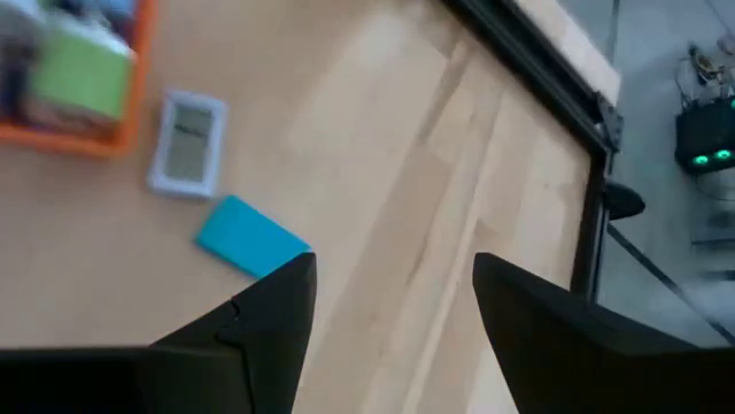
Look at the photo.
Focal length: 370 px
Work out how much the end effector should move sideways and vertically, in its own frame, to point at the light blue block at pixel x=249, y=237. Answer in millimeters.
81 millimeters left; 42 millimeters down
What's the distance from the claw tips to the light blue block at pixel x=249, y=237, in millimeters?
141 millimeters
